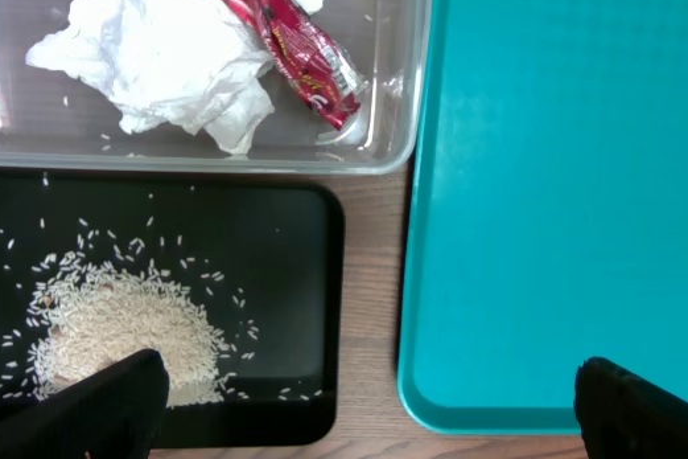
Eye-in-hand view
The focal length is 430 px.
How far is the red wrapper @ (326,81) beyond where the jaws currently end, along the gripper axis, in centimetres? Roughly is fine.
Looks like 21 centimetres.
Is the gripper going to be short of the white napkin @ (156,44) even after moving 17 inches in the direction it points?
Nope.
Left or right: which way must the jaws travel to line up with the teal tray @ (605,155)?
Right for the teal tray @ (605,155).
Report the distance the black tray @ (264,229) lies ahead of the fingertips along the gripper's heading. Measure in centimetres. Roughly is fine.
21 centimetres ahead.
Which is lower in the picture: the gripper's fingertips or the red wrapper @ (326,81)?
In the picture, the gripper's fingertips appear lower than the red wrapper @ (326,81).
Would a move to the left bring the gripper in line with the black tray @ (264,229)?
Yep.
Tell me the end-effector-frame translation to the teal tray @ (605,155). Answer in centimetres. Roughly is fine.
In the gripper frame, the offset from the fingertips to the teal tray @ (605,155) is 18 centimetres to the right, 3 centimetres down and 25 centimetres forward.
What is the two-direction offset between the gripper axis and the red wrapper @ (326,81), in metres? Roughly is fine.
The alignment correction needed for the red wrapper @ (326,81) in gripper coordinates is 0.03 metres to the left and 0.03 metres up.
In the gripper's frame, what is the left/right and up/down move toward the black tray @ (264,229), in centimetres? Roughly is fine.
To line the gripper up with the black tray @ (264,229) in its own frame, it should move 8 centimetres to the left and 7 centimetres down.
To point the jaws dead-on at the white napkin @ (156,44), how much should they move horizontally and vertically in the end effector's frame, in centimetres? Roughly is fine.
The gripper should go 12 centimetres to the left and 6 centimetres up.
